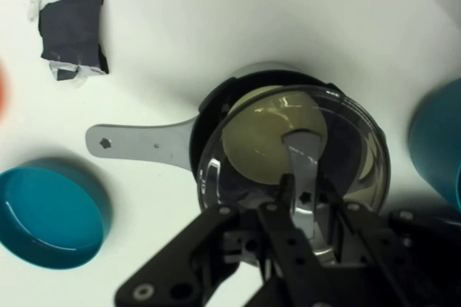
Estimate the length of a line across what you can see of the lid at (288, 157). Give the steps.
Physical size ≈ 11.3 cm
Endpoints: (217, 127), (384, 199)
Size in pixels = √((384 - 217)² + (199 - 127)²) = 182 px
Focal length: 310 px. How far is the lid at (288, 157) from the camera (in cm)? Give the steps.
Distance from the camera = focal length × physical size / size in pixels = 310 × 11.3 / 182 = 19.2 cm
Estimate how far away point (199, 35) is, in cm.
25.5
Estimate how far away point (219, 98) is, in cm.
19.7
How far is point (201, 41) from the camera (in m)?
0.26
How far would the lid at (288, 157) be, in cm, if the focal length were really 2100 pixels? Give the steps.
Distance from the camera = focal length × physical size / size in pixels = 2100 × 11.3 / 182 = 130.4 cm
